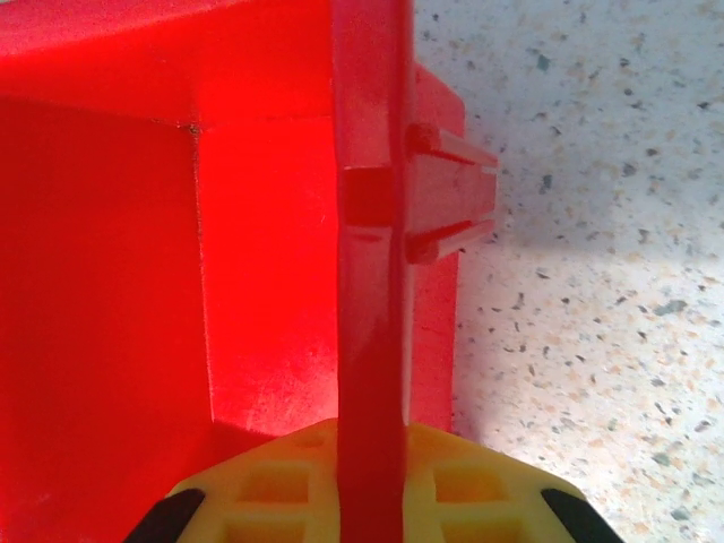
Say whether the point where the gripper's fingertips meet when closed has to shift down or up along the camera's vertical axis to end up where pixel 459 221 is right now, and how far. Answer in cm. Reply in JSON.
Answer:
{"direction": "up", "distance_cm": 4.5}

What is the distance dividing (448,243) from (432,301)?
0.04m

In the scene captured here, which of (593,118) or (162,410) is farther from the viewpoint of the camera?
(162,410)

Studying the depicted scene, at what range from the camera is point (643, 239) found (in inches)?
4.57

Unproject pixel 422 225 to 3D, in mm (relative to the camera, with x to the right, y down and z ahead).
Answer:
(9, -7, 65)

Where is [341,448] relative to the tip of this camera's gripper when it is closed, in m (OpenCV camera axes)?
(-0.005, -0.010, -0.029)

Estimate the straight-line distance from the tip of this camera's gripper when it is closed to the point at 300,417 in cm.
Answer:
7.3

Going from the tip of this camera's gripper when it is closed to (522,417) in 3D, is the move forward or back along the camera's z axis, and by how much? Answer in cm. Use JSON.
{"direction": "forward", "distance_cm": 4.4}

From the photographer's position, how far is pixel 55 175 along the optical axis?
0.386 feet

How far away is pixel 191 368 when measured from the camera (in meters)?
0.17

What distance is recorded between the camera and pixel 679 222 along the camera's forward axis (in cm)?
11.2

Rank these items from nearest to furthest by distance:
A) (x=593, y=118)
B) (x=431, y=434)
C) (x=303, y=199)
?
1. (x=431, y=434)
2. (x=593, y=118)
3. (x=303, y=199)

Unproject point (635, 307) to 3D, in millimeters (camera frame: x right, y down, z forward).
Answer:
(74, 8, 120)

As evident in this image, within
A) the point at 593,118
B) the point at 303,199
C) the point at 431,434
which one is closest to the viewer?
the point at 431,434

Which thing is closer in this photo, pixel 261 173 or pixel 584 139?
pixel 584 139

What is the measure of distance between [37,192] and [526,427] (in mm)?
154

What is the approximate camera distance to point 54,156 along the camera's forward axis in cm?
11.7

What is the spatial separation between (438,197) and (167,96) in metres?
0.08

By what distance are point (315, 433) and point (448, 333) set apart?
0.201 feet

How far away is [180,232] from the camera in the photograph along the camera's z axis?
155 millimetres

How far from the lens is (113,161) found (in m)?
0.13

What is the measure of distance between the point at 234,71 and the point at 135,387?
10.7cm

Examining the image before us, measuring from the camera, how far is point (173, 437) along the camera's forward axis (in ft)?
0.53

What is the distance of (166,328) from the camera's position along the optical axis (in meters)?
0.15

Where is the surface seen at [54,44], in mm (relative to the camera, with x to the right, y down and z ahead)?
(-56, -42, 79)

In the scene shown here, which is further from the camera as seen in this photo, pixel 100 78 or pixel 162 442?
pixel 162 442

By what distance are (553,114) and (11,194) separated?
0.465 feet
